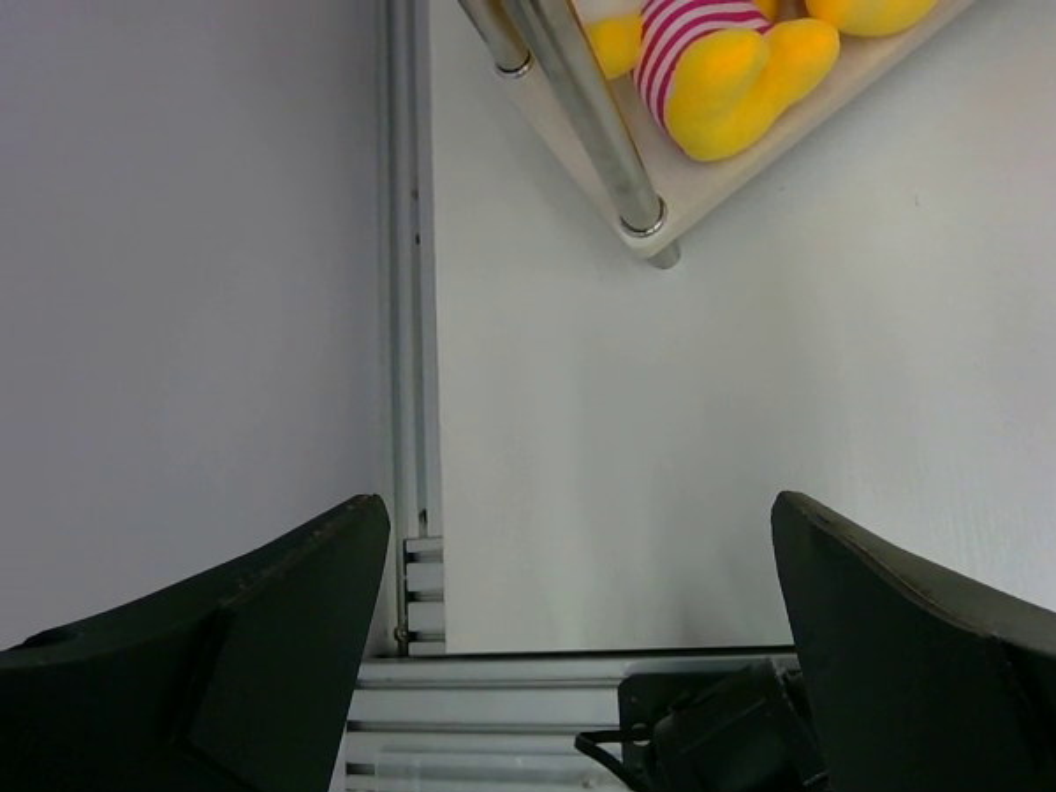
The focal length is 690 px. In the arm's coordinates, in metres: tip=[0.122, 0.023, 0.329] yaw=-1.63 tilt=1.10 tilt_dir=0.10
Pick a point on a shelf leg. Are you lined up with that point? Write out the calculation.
Shelf leg: pixel (550, 25)
Where the gripper would land if it went straight down: (734, 548)
Error right in the picture ~ -0.032 m
Error up in the picture ~ 0.187 m
Picture right, in the arm's axes = (cos(yaw), sin(yaw)) = (cos(-1.63), sin(-1.63)) = (-0.059, -0.998)
Picture up, in the arm's axes = (-sin(yaw), cos(yaw)) = (0.998, -0.059)
Move = error right * picture right + error up * picture up = -0.032 * (-0.059, -0.998) + 0.187 * (0.998, -0.059) = (0.189, 0.021) m
New position = tip + move = (0.122, 0.023) + (0.189, 0.021) = (0.311, 0.044) m
Length of the move = sqrt(0.189**2 + 0.021**2) = 0.190 m
Lined up (within 0.02 m)? 0.190 >= 0.02, so no
